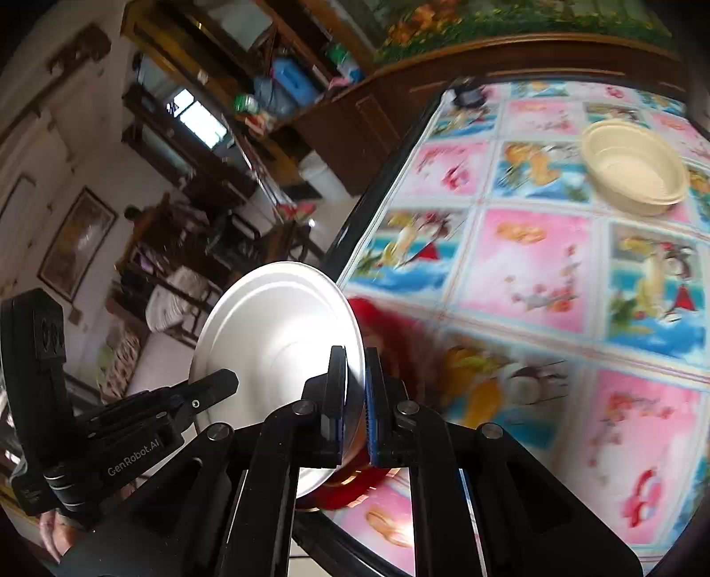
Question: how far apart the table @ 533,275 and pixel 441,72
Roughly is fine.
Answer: 48 inches

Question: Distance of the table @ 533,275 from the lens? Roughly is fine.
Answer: 8 inches

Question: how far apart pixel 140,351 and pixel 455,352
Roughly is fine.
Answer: 170 inches

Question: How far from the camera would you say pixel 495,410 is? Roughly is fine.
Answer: 7 inches

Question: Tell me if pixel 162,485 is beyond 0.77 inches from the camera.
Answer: Yes

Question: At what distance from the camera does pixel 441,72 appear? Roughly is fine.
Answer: 35 inches

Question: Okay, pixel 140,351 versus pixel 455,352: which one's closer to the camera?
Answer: Pixel 455,352

